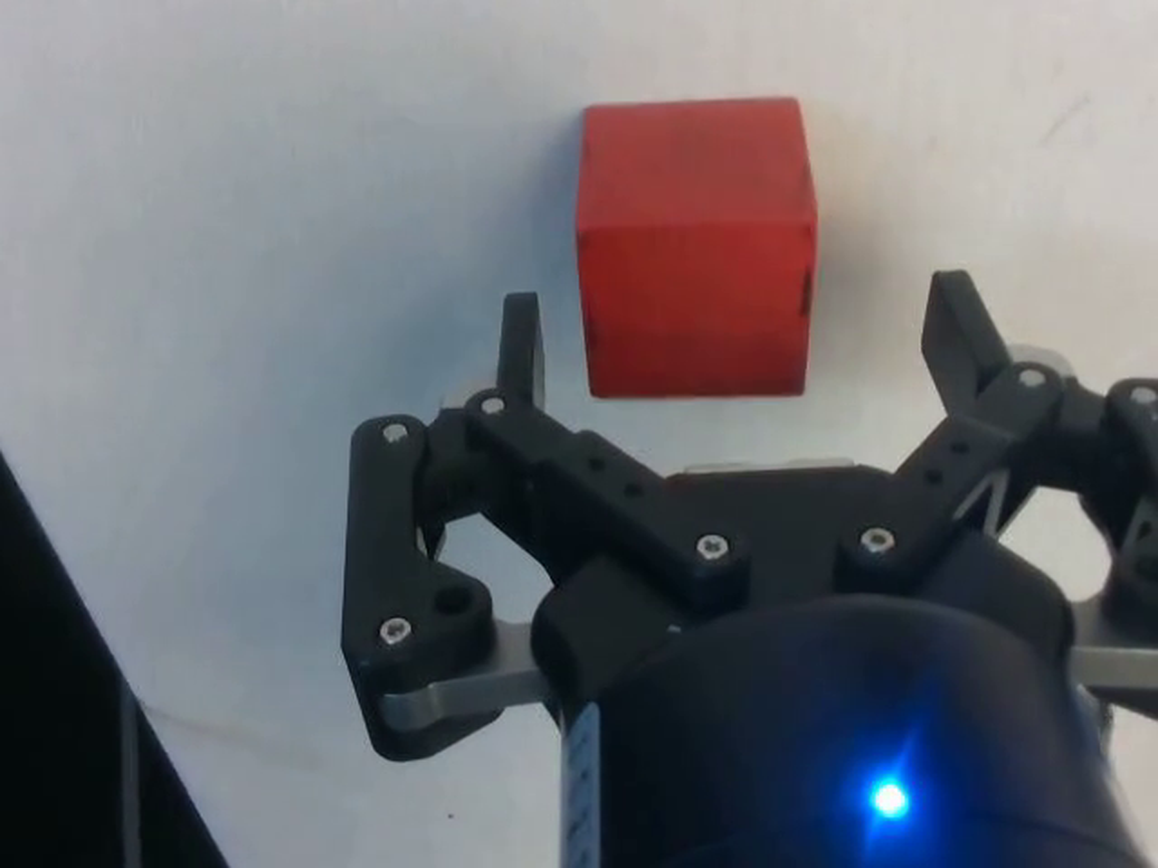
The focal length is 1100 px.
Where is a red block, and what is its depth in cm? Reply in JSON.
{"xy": [695, 245], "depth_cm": 22.8}
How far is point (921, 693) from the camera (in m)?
0.110
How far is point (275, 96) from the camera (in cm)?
26.4
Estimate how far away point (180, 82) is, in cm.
26.3
